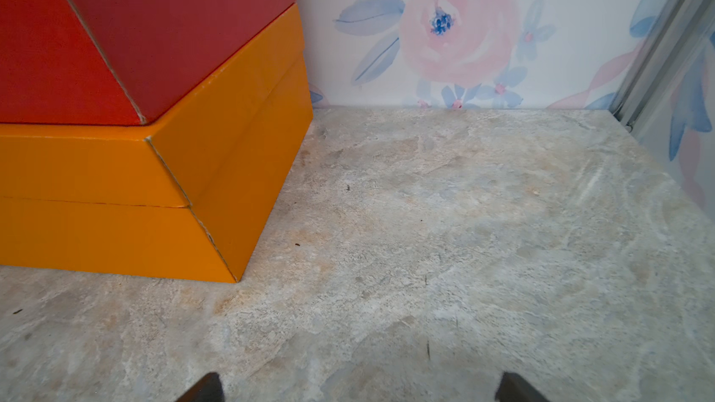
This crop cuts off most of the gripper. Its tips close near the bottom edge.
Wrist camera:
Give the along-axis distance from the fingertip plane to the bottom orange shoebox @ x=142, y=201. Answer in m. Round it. 0.08 meters
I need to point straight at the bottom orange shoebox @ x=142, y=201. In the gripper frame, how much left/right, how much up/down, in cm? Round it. 12 centimeters to the left / 3 centimeters up
